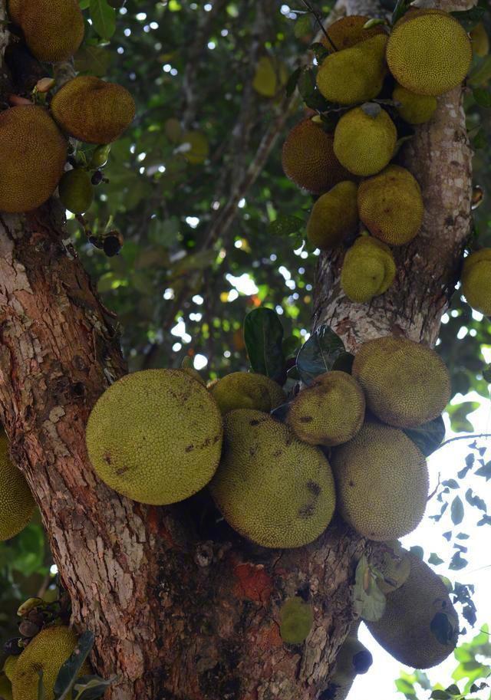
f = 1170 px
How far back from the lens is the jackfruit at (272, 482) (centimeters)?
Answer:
about 215.1 centimeters
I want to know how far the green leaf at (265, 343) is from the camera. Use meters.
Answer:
about 2.601 meters
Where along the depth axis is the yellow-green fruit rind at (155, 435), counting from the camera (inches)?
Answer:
about 80.1 inches
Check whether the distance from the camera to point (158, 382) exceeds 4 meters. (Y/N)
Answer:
N
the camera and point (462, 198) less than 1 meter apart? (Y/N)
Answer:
N
